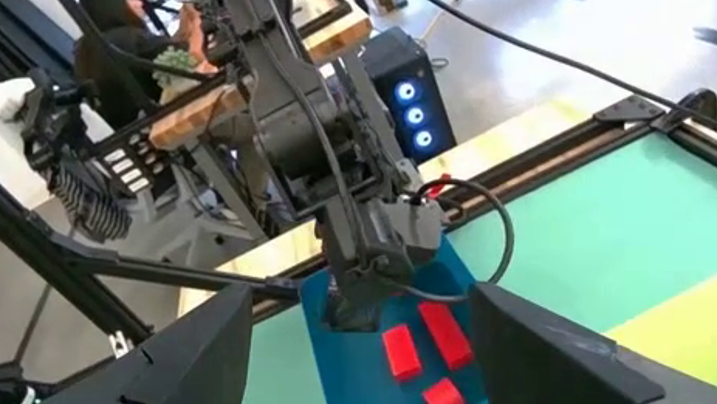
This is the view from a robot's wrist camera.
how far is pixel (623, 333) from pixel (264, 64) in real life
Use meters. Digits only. 0.36
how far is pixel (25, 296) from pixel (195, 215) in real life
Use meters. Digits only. 1.69
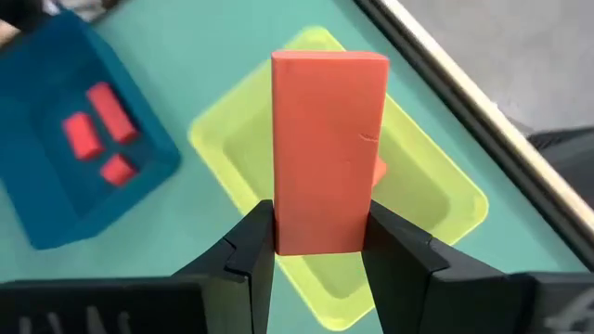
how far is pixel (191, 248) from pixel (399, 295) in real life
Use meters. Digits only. 0.35
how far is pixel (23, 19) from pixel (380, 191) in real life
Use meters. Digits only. 0.52
